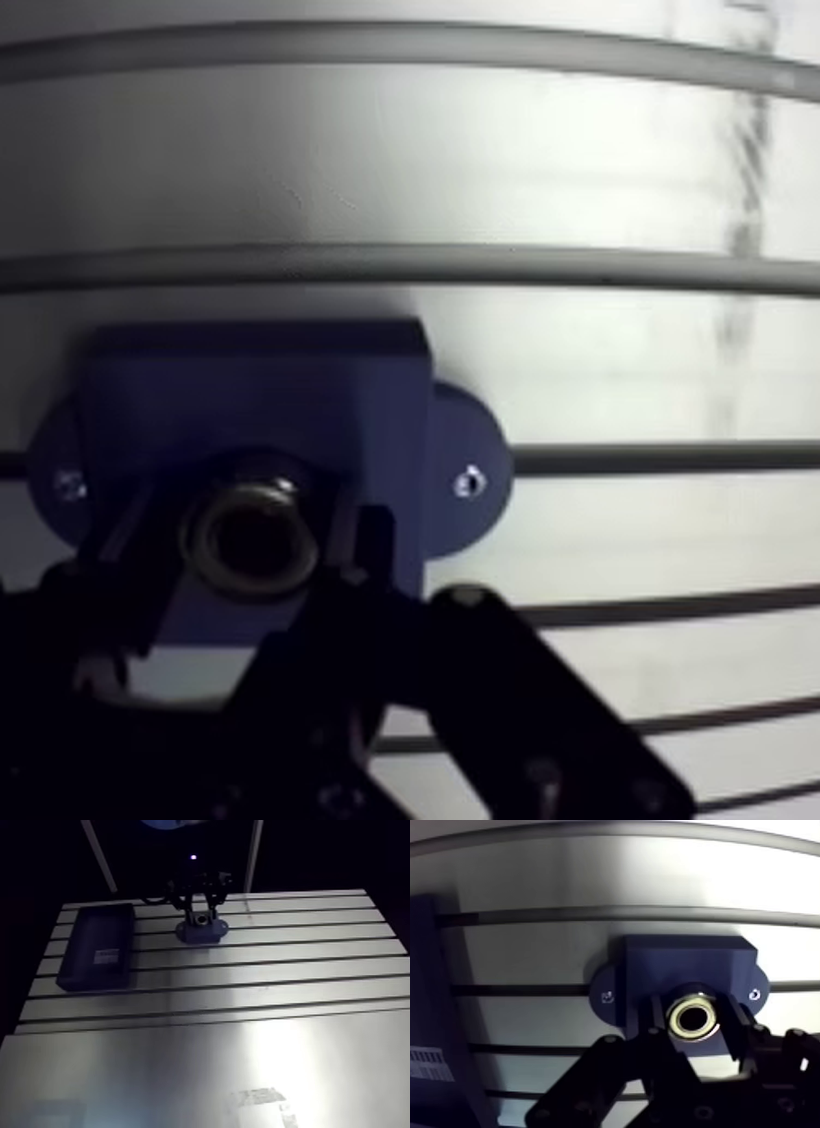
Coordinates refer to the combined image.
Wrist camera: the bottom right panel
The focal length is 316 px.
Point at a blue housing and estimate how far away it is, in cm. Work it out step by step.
Pixel: (681, 967)
Endpoints: (590, 994), (756, 963)
Apparent size = sqrt((756 - 590)^2 + (994 - 963)^2) = 169 px
Actual size: about 10.1 cm
Depth = focal length * actual size / apparent size = 316 * 10.1 / 169 = 18.9 cm
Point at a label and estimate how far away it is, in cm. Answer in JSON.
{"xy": [426, 1062], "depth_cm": 21.1}
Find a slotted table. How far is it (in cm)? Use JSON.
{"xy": [619, 878], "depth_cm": 17.1}
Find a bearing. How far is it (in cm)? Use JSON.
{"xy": [695, 1020], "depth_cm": 17.9}
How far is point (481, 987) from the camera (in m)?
0.200
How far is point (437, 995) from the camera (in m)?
0.173
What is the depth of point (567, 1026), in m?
0.211
